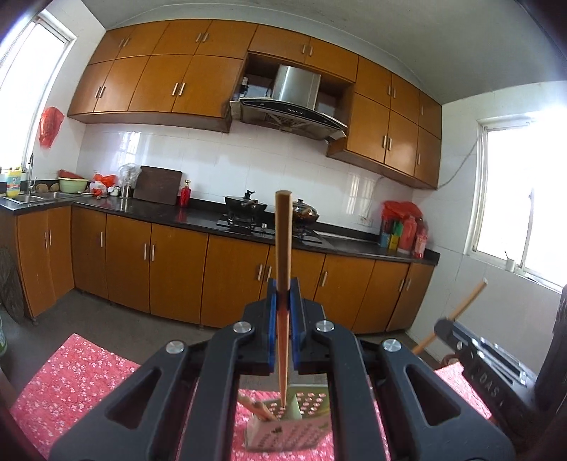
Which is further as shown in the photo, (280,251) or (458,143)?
(458,143)

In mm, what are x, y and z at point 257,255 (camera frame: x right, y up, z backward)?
(-157, -151, -1349)

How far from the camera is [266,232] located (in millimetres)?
1446

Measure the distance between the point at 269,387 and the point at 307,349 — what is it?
4.188 feet

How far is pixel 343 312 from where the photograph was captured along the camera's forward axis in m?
1.560

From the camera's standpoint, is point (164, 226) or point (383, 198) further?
point (383, 198)

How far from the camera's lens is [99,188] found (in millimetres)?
1382

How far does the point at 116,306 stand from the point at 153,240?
705 millimetres

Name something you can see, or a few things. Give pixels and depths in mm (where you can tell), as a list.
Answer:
- perforated utensil holder (301, 422)
- kitchen counter (198, 212)
- wooden chopstick (283, 241): 95 mm

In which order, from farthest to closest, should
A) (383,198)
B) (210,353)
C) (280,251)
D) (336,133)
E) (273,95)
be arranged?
(383,198)
(336,133)
(273,95)
(280,251)
(210,353)

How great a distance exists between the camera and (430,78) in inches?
55.14

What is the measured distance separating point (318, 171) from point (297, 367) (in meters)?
1.965

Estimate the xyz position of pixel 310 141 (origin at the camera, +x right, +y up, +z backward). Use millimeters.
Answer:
(253, 815, -1850)

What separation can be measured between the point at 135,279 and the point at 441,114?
3191 millimetres

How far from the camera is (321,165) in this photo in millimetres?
1906

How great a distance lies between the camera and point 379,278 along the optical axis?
1.557 m

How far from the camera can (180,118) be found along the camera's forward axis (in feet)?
4.489

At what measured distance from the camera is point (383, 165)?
163.8cm
